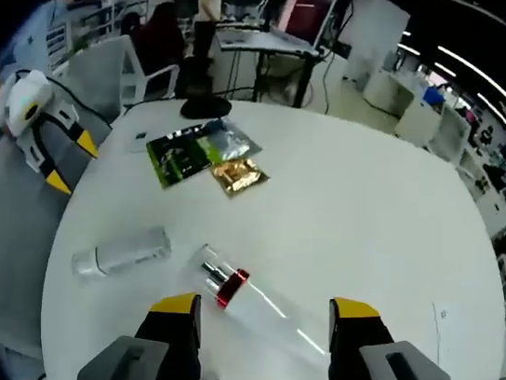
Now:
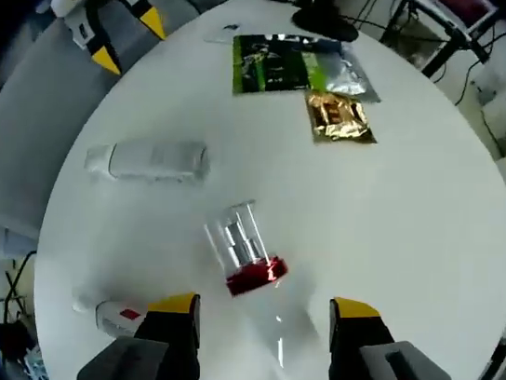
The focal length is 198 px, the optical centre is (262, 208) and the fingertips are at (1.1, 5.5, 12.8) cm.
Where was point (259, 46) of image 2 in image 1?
[166, 146]
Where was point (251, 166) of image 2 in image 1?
[196, 231]
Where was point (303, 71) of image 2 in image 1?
[203, 154]
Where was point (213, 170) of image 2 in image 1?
[173, 244]
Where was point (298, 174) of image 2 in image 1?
[228, 223]
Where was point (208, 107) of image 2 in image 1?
[150, 203]
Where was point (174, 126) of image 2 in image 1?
[131, 223]
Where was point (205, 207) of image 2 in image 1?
[178, 268]
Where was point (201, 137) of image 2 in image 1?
[154, 225]
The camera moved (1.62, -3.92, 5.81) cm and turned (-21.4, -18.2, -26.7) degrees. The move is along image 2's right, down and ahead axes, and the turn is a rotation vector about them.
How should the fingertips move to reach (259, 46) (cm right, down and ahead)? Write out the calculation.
Same point in image 1: (166, 146)
Lens distortion: too large to triangulate
Depth by eye: about 17.2 cm
Right of the camera: about -0.4 cm
Down from the camera: about -19.0 cm
From the fingertips = (right, down, depth) - fingertips = (-0.4, -19.0, 17.2) - (1.1, 5.5, 12.8) = (-1.5, -24.5, 4.4) cm
Would the fingertips close on that exact spot? no
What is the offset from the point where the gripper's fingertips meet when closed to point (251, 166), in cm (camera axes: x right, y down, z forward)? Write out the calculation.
Same point in image 1: (196, 231)
Lens distortion: small
With the camera's turn undone = (196, 231) rotated by (21.4, 18.2, 26.7) degrees = (272, 141)
Shift in y = 141 - 166 = -25 px
Pixels from centre = 141 - 208 = -67 px
Depth = (focal length * move down - pixels from centre * move ahead) / shift = (198 * (-3.92) - (-67) * 5.81) / (-25) = (-776.16 - (-389.27)) / (-25) = -386.89 / (-25) = 15.5 cm
Right of the camera = (x - centre x) * depth / focal length = (251 - 262) * 15.5 / 198 = -0.9 cm
Down from the camera = (y - centre y) * depth / focal length = (166 - 208) * 15.5 / 198 = -3.3 cm
From the fingertips = (right, down, depth) - fingertips = (-0.9, -3.3, 15.5) - (1.1, 5.5, 12.8) = (-2.0, -8.8, 2.7) cm
Would the fingertips close on that exact spot? no
